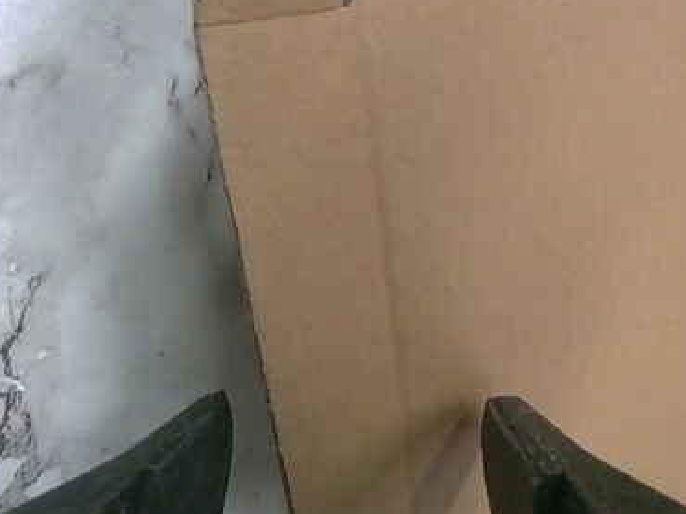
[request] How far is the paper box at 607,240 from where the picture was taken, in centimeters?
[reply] 16.1 cm.
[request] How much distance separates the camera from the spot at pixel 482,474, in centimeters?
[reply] 15.9 cm.
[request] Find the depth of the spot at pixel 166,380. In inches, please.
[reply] 6.5 in.
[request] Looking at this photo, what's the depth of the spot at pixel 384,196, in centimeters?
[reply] 13.2 cm.
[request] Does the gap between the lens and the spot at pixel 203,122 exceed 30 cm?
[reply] No.
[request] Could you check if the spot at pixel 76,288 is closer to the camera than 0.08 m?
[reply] No.
